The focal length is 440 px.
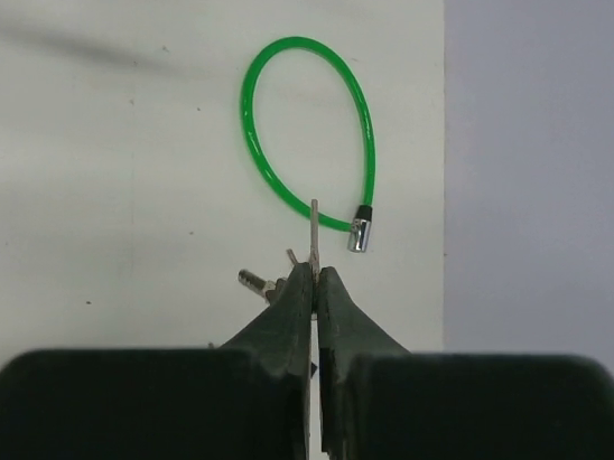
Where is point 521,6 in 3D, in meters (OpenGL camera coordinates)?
(0.284, 0.297, -0.563)

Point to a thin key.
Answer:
(314, 230)

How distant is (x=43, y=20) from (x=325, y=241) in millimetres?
343

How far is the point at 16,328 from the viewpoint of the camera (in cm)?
34.0

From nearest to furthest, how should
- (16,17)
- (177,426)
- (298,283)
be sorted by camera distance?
(177,426)
(298,283)
(16,17)

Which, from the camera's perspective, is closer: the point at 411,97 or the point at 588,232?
the point at 588,232

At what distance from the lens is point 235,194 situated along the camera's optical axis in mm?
452

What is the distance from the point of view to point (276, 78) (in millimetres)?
479

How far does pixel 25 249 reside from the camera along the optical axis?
0.343m

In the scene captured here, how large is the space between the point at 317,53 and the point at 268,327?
475 millimetres

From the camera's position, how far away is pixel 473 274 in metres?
0.631

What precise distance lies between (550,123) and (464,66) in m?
0.162

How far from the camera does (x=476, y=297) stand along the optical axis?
629mm

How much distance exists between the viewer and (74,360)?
3.5 centimetres

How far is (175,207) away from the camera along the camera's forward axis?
1.358 feet

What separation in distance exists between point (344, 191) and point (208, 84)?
0.673 ft

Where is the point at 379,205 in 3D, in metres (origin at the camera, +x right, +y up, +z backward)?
(0.096, 0.033, -0.581)

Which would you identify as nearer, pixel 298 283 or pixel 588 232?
pixel 298 283
